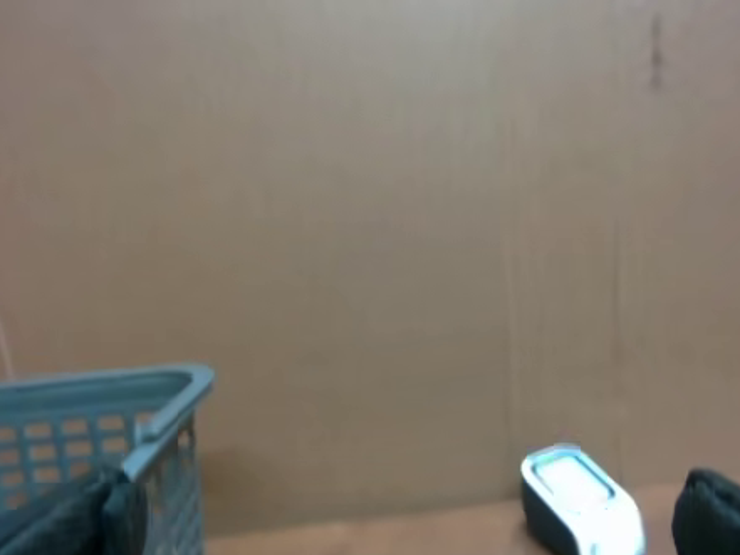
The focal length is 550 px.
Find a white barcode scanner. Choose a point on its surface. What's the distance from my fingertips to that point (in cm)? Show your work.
Where the fingertips would meet: pixel (388, 495), depth: about 9.5 cm
White barcode scanner: pixel (584, 520), depth: about 57.2 cm
Forward = object depth - fingertip depth = 57.2 - 9.5 = 47.7 cm
Right of the fingertips: about 20.1 cm
Down from the fingertips: about 19.6 cm
Total distance = sqrt(forward^2 + right^2 + down^2) = sqrt(47.7^2 + 20.1^2 + 19.6^2) = 55.3 cm
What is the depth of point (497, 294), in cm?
68.6
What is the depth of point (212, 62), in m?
0.631
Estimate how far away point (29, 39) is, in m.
0.624
